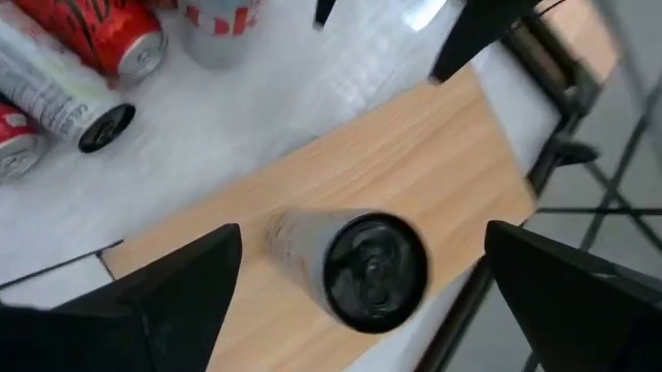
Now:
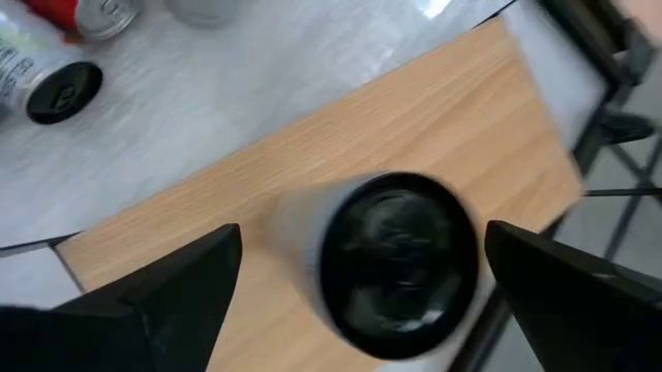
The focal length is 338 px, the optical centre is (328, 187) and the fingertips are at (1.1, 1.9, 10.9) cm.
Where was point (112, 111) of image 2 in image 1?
[139, 139]
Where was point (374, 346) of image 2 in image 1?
[362, 325]
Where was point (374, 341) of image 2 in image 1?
[361, 322]
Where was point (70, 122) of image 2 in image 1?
[105, 149]
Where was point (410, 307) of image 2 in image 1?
[380, 300]
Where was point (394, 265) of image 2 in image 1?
[371, 271]
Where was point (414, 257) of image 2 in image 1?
[384, 267]
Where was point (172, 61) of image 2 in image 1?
[189, 96]
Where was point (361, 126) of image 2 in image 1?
[349, 155]
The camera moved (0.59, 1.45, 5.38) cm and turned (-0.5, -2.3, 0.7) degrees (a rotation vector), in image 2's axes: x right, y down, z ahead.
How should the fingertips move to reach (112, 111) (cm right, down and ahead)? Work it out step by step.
In image 1: (139, 139)
Lens distortion: small
Corrected for the turn = (139, 139) rotated by (0.5, 2.3, -0.7) degrees = (156, 139)
Shift in x = 156 - 112 = 44 px
Pixels from centre = 156 - 328 = -172 px
Depth = (focal length * move right - pixels from centre * move ahead) / shift = (338 * 0.59 - (-172) * 5.38) / 44 = (199.42 - (-925.36)) / 44 = 1124.78 / 44 = 25.6 cm
Right of the camera: about -16.7 cm
Down from the camera: about -5.8 cm
From the fingertips = (right, down, depth) - fingertips = (-16.7, -5.8, 25.6) - (1.1, 1.9, 10.9) = (-17.8, -7.7, 14.7) cm
Would the fingertips close on that exact spot? no
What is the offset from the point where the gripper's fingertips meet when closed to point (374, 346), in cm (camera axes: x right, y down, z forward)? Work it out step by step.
In image 1: (362, 325)
Lens distortion: small
Corrected for the turn = (362, 325) rotated by (0.5, 2.3, -0.7) degrees = (377, 322)
Shift in y = 322 - 346 = -24 px
Pixels from centre = 322 - 187 = 135 px
Depth = (focal length * move down - pixels from centre * move ahead) / shift = (338 * 1.45 - 135 * 5.38) / (-24) = (490.1 - 726.3) / (-24) = -236.2 / (-24) = 9.8 cm
Right of the camera = (x - centre x) * depth / focal length = (374 - 328) * 9.8 / 338 = 1.3 cm
Down from the camera = (y - centre y) * depth / focal length = (346 - 187) * 9.8 / 338 = 4.6 cm
From the fingertips = (right, down, depth) - fingertips = (1.3, 4.6, 9.8) - (1.1, 1.9, 10.9) = (0.2, 2.7, -1.1) cm
Would the fingertips close on that exact spot? no
